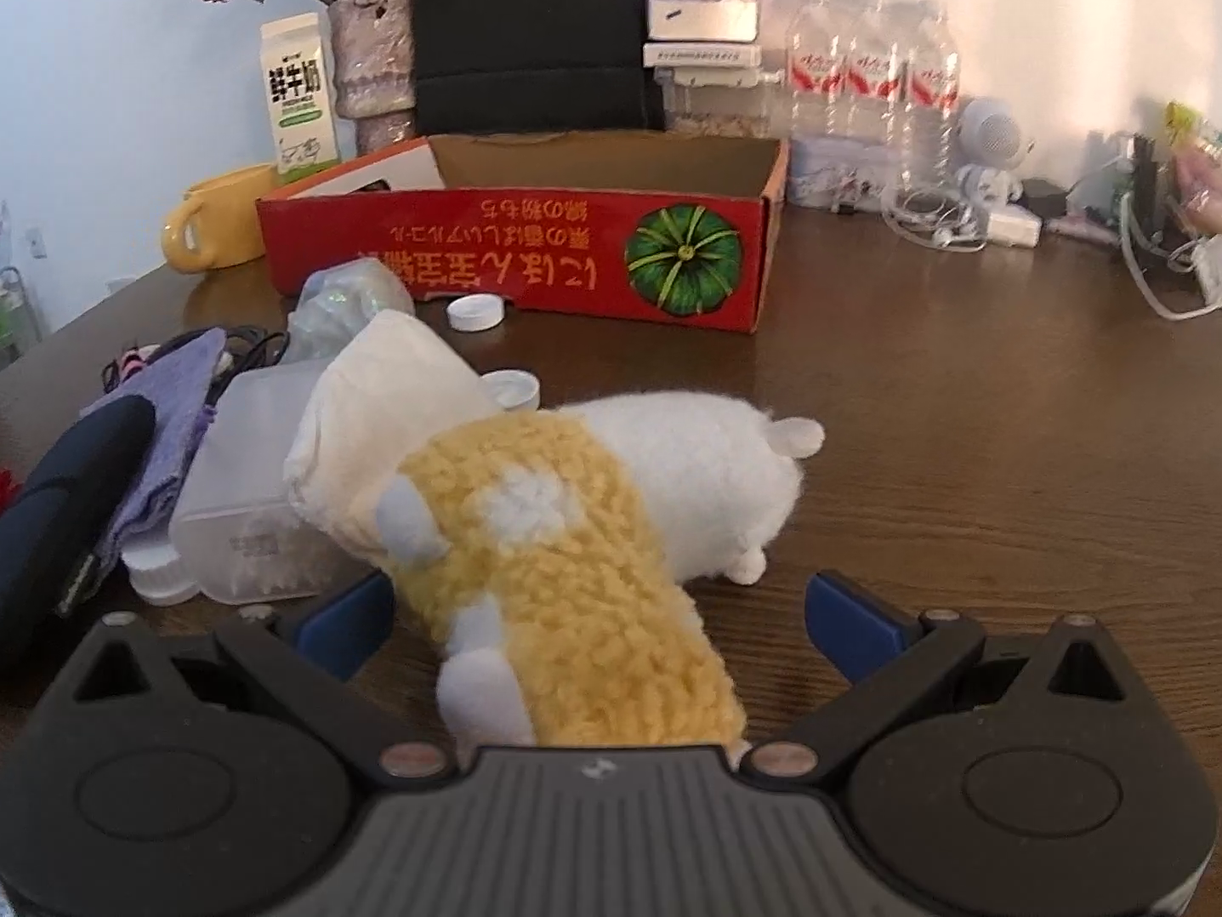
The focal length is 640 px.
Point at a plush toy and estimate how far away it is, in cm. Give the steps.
Location: (520, 542)
Edges: (445, 654), (664, 565)
Apparent span = sqrt((664 - 445)^2 + (654 - 565)^2) = 236 px
Physical span: about 4.9 cm
Distance = focal length * physical span / apparent span = 640 * 4.9 / 236 = 13.3 cm
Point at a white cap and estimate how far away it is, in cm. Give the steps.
Location: (473, 312)
Edges: (446, 312), (503, 312)
Apparent span = 503 - 446 = 57 px
Physical span: about 3.1 cm
Distance = focal length * physical span / apparent span = 640 * 3.1 / 57 = 34.8 cm
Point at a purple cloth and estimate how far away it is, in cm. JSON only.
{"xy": [175, 384], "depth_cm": 24.0}
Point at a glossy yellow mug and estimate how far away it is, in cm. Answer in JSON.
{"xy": [218, 212], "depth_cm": 45.8}
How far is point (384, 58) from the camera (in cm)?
58.9
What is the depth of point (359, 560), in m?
0.175
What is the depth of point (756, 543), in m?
0.167
